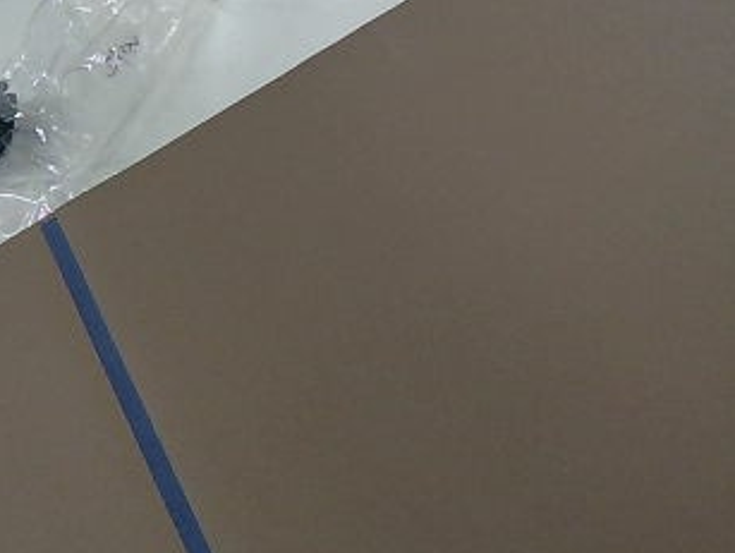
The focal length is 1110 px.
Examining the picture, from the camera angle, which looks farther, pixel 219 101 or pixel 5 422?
pixel 219 101

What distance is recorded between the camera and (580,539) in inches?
18.62

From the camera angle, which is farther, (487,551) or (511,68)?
(511,68)

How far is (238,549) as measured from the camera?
0.508 meters

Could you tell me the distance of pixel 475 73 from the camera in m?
0.589

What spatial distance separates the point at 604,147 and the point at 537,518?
18.7cm

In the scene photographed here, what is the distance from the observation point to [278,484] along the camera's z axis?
20.31 inches

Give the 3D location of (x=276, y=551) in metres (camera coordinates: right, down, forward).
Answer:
(-0.040, 0.121, 0.503)

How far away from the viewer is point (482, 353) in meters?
0.519

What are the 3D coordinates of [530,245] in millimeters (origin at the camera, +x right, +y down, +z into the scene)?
(79, -15, 537)

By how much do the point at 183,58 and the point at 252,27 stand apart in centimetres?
5.3

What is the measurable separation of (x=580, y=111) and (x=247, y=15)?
0.309 m

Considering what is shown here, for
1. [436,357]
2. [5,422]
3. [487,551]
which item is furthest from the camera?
[5,422]

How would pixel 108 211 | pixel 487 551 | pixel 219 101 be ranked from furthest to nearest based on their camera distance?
pixel 219 101, pixel 108 211, pixel 487 551

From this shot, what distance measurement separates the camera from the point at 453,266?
1.781ft

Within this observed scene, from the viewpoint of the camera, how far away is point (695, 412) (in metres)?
0.484

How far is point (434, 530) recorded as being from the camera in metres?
0.490

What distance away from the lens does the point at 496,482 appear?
492 millimetres

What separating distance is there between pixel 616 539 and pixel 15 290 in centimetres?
33.1

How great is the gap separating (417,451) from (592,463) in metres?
0.078

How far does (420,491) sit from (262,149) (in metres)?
0.208

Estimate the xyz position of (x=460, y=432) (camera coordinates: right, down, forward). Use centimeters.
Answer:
(4.2, 7.0, 50.6)

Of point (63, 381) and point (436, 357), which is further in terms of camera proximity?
point (63, 381)
